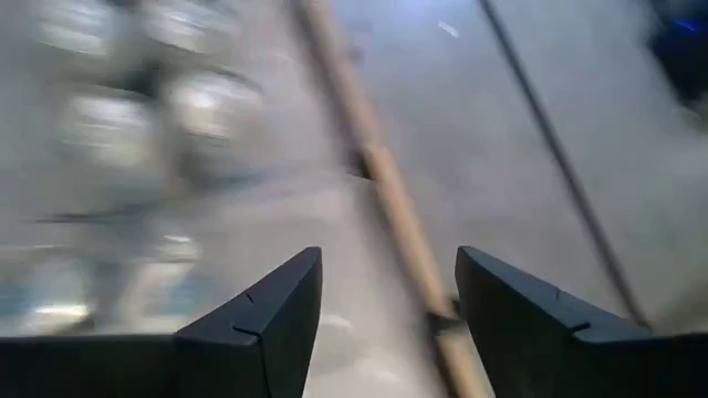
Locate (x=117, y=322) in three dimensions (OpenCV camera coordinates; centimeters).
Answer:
(-20.1, 10.2, 29.5)

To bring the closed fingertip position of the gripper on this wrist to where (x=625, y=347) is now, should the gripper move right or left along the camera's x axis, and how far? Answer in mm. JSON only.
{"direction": "right", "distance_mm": 25}

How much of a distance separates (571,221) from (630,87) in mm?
1071

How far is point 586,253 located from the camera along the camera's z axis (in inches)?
62.88

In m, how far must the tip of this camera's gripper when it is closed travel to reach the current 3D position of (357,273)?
0.267

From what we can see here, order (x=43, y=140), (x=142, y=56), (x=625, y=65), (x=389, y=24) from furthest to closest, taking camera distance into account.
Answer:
(x=625, y=65), (x=389, y=24), (x=142, y=56), (x=43, y=140)

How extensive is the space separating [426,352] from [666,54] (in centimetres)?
263.2

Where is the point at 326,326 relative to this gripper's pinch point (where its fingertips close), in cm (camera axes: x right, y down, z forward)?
(-4.3, 10.5, 23.7)

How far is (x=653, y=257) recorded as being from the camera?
1.807 metres

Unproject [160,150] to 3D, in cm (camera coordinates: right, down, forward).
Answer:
(-18.8, -4.6, 33.7)

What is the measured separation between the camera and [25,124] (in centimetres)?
30.7

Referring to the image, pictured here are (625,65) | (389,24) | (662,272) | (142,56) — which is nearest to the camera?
(142,56)

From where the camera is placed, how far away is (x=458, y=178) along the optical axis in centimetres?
145.3

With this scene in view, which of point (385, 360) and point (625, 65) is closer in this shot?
point (385, 360)

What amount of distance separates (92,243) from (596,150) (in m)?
2.147

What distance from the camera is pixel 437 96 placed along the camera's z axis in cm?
151.6

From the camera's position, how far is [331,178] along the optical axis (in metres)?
0.385

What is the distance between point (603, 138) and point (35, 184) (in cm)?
224.8

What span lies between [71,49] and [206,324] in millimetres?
399

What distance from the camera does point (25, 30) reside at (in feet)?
1.064

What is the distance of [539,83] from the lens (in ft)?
5.996

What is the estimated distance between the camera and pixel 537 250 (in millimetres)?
1507

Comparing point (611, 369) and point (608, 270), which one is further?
point (608, 270)

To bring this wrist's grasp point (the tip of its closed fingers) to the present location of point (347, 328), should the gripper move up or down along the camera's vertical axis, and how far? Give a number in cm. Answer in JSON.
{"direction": "down", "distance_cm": 10.9}

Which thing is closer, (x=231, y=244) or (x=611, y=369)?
(x=611, y=369)

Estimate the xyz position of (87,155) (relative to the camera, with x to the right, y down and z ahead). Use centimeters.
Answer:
(-24.2, -3.9, 31.6)

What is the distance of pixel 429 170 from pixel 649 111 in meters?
1.598
